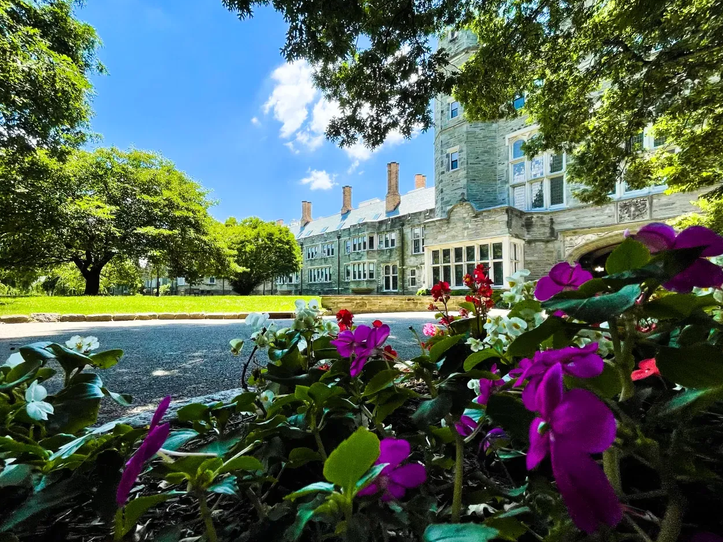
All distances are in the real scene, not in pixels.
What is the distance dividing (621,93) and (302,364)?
5.26 meters

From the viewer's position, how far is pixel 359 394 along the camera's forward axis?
70 centimetres

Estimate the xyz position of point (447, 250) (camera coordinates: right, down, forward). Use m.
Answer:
(3.39, -0.81, 14.04)

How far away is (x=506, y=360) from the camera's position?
2.03 ft

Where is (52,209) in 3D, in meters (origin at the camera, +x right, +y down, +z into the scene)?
(-10.34, -2.04, 11.37)

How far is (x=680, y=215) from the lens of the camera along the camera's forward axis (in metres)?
9.65

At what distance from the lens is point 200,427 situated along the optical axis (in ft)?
2.05

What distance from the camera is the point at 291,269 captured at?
88.4 feet

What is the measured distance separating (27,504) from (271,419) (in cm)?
31

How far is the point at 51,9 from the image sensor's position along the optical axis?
644 centimetres

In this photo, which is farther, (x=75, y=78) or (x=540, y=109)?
(x=75, y=78)

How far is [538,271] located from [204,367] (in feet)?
37.4

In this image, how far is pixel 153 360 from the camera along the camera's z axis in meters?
2.96

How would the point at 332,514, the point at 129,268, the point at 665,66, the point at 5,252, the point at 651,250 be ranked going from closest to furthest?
the point at 332,514
the point at 651,250
the point at 665,66
the point at 5,252
the point at 129,268

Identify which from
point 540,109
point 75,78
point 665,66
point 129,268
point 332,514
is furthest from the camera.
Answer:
point 129,268

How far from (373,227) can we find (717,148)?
57.9ft

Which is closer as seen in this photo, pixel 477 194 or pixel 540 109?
pixel 540 109

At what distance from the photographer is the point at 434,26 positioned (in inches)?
137

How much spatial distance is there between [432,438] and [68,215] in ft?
50.8

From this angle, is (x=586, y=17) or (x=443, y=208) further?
(x=443, y=208)

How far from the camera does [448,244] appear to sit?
13514 millimetres

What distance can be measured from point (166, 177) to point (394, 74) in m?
17.6

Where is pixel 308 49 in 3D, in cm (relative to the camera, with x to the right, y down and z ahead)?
(-46, -190, 301)
